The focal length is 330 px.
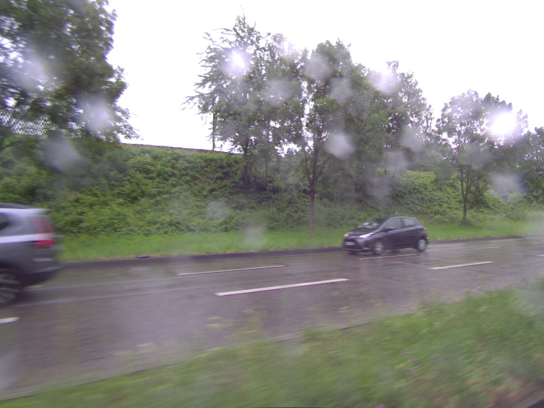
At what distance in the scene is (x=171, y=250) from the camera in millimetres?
12258

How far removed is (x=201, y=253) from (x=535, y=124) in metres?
36.9

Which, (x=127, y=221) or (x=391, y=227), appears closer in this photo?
(x=391, y=227)

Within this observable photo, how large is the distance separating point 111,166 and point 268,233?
25.9 feet

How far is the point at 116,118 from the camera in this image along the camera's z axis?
20.6m

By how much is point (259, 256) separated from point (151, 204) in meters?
9.53

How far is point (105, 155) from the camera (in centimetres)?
1385

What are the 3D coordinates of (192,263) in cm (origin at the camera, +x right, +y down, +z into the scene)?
(-295, 214, 1274)

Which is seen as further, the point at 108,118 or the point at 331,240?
the point at 108,118

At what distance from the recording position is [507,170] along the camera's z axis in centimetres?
2346

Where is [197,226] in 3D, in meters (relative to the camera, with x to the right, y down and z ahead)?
(-4.09, 1.21, 18.67)

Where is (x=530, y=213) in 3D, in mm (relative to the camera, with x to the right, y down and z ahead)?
(29184, 1034, 36165)

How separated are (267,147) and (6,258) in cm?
1513

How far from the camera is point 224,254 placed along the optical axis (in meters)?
12.7

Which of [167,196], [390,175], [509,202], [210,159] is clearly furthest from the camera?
[509,202]

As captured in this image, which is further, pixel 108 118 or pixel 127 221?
pixel 108 118

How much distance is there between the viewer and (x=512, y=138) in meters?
22.7

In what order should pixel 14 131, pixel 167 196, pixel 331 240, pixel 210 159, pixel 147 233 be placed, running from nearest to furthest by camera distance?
pixel 14 131 → pixel 331 240 → pixel 147 233 → pixel 167 196 → pixel 210 159

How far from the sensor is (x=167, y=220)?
18509mm

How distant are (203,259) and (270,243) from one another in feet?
9.82

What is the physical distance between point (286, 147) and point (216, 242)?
29.5 feet

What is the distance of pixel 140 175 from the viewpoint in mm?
21819

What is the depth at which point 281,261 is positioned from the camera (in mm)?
14461
